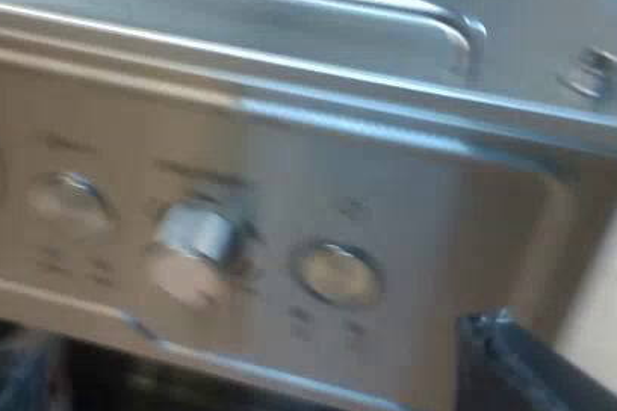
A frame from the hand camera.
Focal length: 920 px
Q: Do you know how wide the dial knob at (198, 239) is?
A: Around 1.9 centimetres, I'd say.
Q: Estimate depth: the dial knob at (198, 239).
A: Depth: 20.5 centimetres.
